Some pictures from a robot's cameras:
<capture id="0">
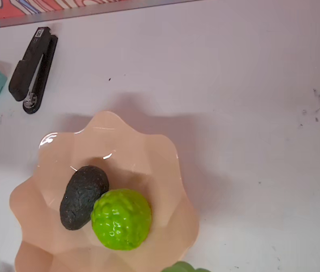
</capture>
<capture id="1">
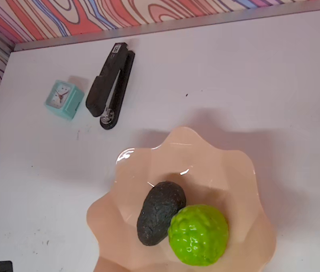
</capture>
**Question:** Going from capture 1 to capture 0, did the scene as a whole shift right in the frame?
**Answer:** No

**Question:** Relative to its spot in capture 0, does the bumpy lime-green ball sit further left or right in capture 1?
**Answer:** Right

